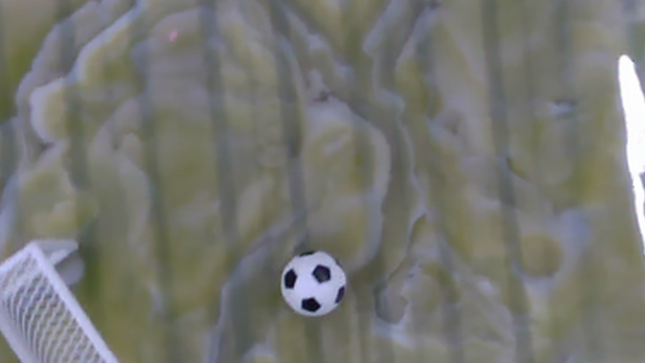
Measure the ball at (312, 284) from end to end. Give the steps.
Real size ~ 3.4 cm
Edge pixels: (291, 306), (336, 261)
Size in pixels = sqrt((336 - 291)**2 + (306 - 261)**2) = 64 px
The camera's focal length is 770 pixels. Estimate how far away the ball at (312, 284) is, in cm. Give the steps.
Depth = focal length * real size / size in pixels = 770 * 3.4 / 64 = 40.9 cm
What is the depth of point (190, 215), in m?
0.445
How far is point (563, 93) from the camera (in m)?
0.445
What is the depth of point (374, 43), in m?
0.444
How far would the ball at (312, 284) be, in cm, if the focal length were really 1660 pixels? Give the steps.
Depth = focal length * real size / size in pixels = 1660 * 3.4 / 64 = 88.2 cm
